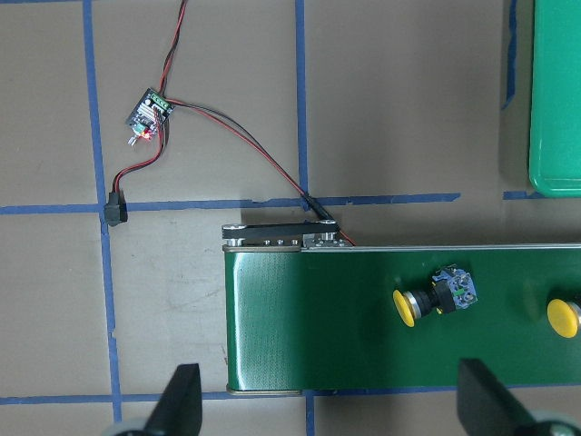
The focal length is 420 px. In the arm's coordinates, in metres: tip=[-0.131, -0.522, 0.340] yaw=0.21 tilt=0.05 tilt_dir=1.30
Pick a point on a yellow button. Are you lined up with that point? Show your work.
Yellow button: pixel (564, 317)
Where the gripper would land: (301, 257)
Gap right in the image ≈ 0.267 m
Gap up in the image ≈ -0.065 m
Image right, in the arm's axes = (cos(yaw), sin(yaw)) = (cos(0.21), sin(0.21)) = (0.978, 0.208)
Image up, in the arm's axes = (-sin(yaw), cos(yaw)) = (-0.208, 0.978)
Move = gap right × image right + gap up × image up = 0.267 × (0.978, 0.208) + (-0.065) × (-0.208, 0.978) = (0.275, -0.008) m
Goal = tip + move = (-0.131, -0.522) + (0.275, -0.008) = (0.144, -0.530) m
Length of the move = √(0.275² + (-0.008)²) = 0.275 m
Lined up (within 0.02 m)? 0.275 ≥ 0.02, so no
